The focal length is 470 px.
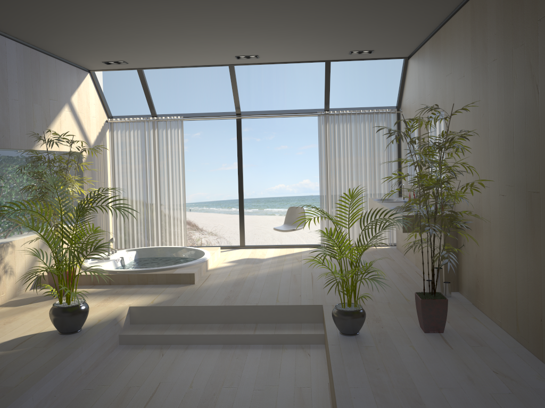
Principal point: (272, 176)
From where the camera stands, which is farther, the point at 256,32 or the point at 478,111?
the point at 256,32

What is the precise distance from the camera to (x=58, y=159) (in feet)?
16.3

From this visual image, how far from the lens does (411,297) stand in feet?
14.8

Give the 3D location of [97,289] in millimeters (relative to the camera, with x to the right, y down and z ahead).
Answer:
(-1913, 1246, 5141)

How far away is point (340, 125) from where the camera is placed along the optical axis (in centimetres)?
714

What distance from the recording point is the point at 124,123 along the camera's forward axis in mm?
7414

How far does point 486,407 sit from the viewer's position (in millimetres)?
2489

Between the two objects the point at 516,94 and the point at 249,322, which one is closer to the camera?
the point at 516,94

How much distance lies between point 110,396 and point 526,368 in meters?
2.74

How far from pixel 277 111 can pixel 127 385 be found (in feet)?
15.7

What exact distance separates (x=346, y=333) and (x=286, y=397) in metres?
0.66

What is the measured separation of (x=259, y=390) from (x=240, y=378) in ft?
0.81

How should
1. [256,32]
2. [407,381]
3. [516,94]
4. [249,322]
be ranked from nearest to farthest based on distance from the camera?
[407,381], [516,94], [249,322], [256,32]

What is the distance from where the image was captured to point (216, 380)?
347 cm

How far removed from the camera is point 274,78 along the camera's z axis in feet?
57.6

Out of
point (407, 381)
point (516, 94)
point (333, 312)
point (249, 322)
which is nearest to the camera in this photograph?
point (407, 381)

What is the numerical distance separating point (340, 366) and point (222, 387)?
90 centimetres

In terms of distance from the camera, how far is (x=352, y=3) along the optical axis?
14.0ft

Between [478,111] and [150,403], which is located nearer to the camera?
[150,403]

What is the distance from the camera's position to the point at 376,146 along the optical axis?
282 inches

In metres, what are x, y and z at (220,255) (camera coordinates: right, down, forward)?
(-0.76, 1.17, 6.86)

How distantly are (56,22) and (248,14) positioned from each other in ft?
6.13

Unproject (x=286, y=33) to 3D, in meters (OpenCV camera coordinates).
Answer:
(0.15, -1.57, 5.19)
